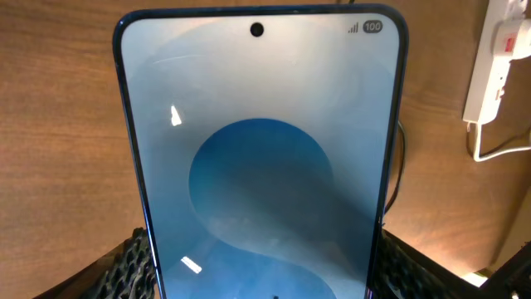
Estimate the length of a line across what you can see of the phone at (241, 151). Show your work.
Real size ≈ 7.6 cm
Endpoints: (132, 151), (391, 151)
Size in pixels = 391 - 132 = 259 px
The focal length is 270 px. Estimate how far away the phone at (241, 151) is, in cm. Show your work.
Distance from the camera = focal length * real size / size in pixels = 270 * 7.6 / 259 = 7.9 cm
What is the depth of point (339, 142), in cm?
7.8
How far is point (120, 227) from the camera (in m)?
0.236
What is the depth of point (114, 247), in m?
0.239
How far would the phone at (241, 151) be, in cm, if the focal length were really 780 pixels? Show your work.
Distance from the camera = focal length * real size / size in pixels = 780 * 7.6 / 259 = 22.9 cm
